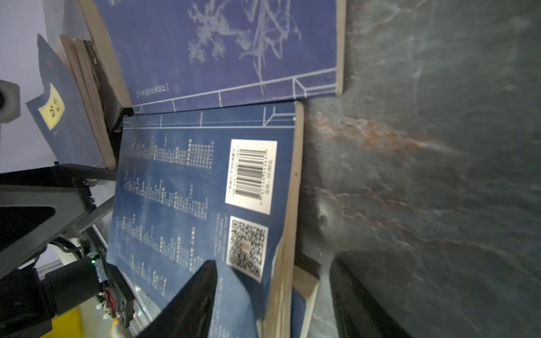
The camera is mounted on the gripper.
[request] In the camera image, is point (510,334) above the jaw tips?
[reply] no
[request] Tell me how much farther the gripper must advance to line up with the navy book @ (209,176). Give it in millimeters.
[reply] 37
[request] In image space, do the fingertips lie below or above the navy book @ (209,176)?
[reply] below
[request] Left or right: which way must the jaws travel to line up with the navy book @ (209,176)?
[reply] left
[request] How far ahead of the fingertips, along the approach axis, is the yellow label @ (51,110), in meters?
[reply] 0.211
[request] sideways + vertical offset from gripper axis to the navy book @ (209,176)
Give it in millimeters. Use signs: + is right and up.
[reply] [-37, 30]
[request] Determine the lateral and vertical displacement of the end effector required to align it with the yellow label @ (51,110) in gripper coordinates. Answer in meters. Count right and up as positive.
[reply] [-0.309, 0.029]
